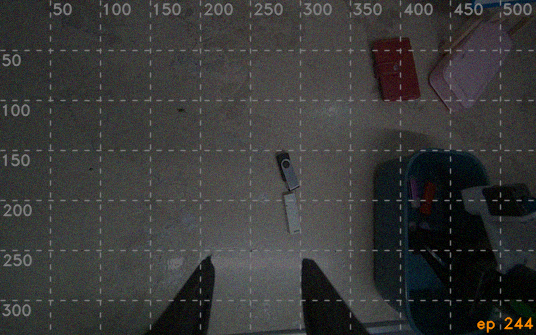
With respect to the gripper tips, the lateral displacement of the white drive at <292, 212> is 44mm to the right.
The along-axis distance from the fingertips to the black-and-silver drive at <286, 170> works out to 184mm.
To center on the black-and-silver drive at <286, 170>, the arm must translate right.
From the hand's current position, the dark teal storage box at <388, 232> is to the right.
